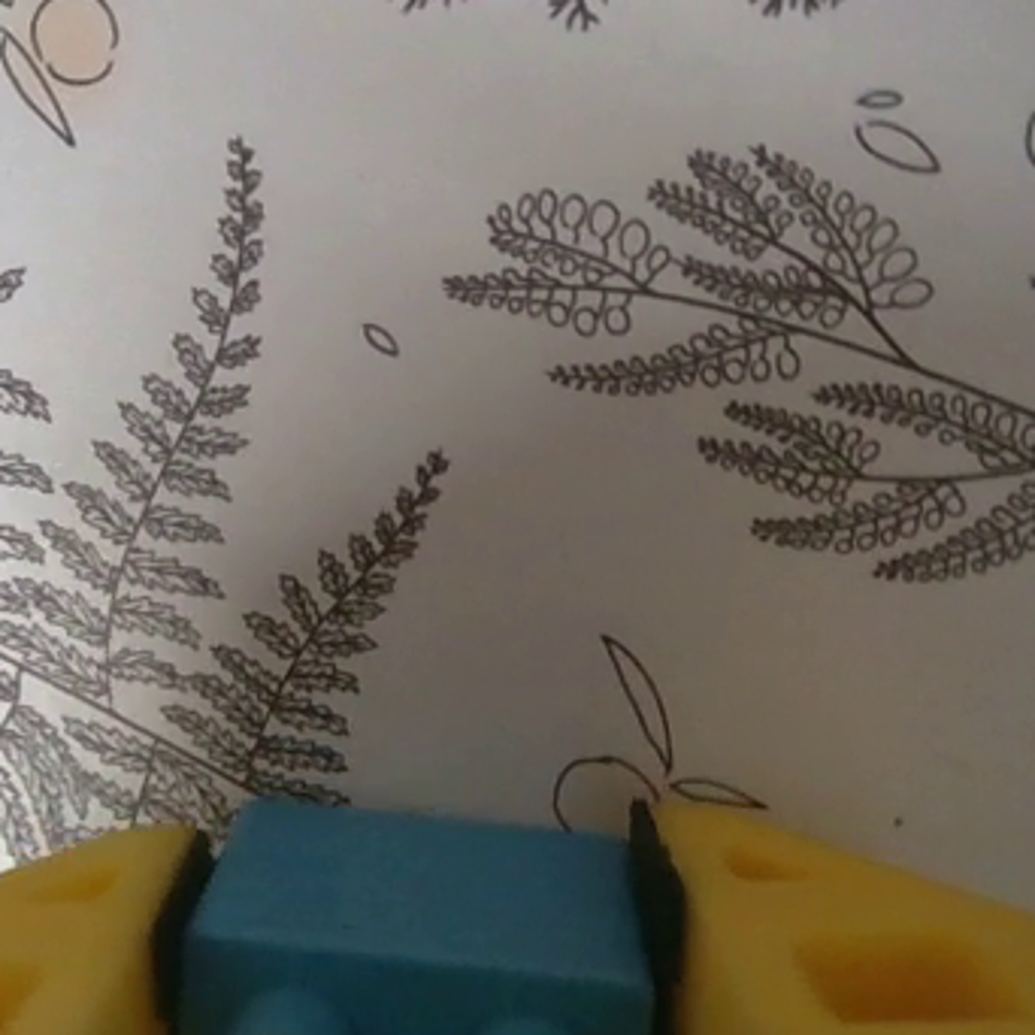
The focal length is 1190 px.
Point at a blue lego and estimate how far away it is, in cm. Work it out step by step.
Location: (422, 1012)
Endpoints: (177, 974), (649, 974)
Size in the image = 649 - 177 = 472 px
Actual size: about 3.1 cm
Distance = focal length * actual size / size in the image = 1190 * 3.1 / 472 = 7.8 cm
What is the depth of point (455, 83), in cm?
8.7
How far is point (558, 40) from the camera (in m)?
0.085
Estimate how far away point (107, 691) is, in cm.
10.0
